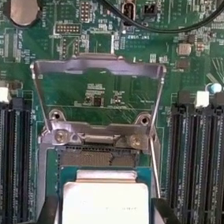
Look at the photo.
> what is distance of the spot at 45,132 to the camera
19.4 cm
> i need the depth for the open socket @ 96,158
19.2 cm
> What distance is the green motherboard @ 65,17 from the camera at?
19.7 cm
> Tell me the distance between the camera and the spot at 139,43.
19.7 cm
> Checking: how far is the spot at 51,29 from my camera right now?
19.7 cm
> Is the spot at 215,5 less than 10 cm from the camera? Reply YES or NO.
NO
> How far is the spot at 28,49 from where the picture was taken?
19.7 cm
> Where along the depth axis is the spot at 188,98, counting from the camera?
18.0 cm
